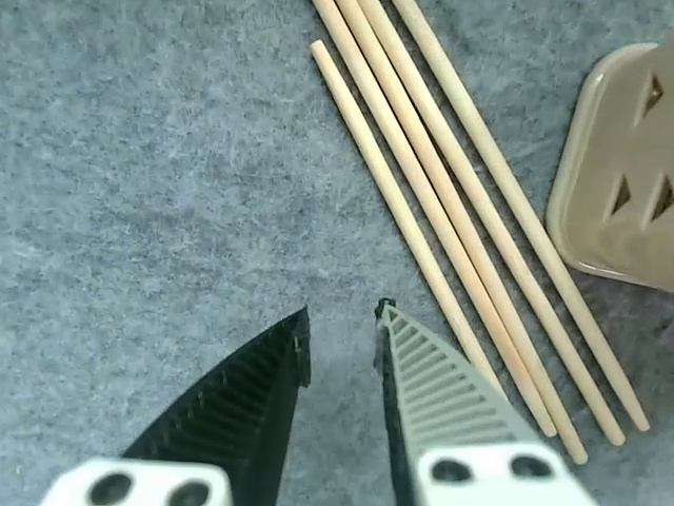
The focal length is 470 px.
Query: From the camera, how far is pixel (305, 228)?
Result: 15.4 cm
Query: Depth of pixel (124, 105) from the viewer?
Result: 14.7 cm
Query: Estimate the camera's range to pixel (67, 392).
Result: 15.9 cm
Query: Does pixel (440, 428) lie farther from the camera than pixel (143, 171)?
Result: No
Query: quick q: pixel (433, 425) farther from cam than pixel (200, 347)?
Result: No
